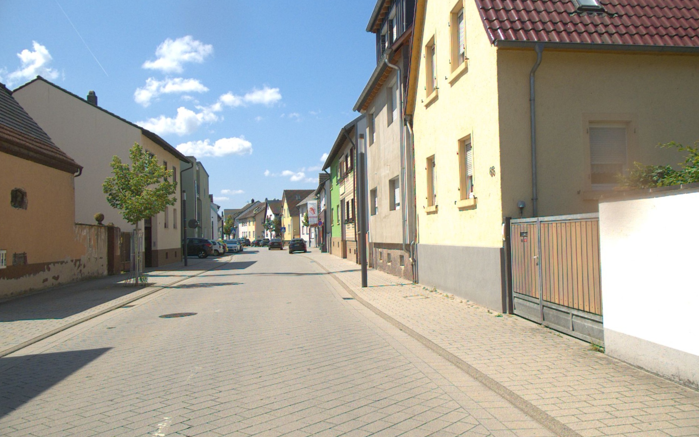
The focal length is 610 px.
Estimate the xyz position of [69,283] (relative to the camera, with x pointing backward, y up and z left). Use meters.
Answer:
(-22.28, -2.25, 10.24)

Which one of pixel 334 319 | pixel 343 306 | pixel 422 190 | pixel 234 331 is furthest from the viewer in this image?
pixel 422 190

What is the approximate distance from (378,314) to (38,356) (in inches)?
245

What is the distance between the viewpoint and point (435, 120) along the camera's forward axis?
16156mm

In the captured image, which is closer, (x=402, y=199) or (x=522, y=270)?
(x=522, y=270)

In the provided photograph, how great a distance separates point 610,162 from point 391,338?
594cm

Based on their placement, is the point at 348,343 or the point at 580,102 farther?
the point at 580,102

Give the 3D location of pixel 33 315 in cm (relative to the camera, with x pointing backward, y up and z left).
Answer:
(-1353, -206, 701)

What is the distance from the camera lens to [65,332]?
1118 centimetres

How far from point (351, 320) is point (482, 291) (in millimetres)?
3012

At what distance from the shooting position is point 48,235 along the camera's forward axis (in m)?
20.4

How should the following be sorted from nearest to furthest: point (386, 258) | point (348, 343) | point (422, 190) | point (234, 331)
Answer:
point (348, 343) < point (234, 331) < point (422, 190) < point (386, 258)

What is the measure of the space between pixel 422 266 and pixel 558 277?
887cm

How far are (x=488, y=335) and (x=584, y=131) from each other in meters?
4.89

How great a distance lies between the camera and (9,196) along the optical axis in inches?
691

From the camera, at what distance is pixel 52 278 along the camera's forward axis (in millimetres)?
20692

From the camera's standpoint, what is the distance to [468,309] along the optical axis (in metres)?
12.0

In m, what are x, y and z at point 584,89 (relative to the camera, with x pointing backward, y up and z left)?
(-11.20, 2.28, -4.36)

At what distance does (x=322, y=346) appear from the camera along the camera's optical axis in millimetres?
8540

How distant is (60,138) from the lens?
32.4 metres

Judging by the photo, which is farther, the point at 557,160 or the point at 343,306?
the point at 343,306

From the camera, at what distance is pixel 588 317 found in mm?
8190

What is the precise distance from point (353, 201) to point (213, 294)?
61.7ft
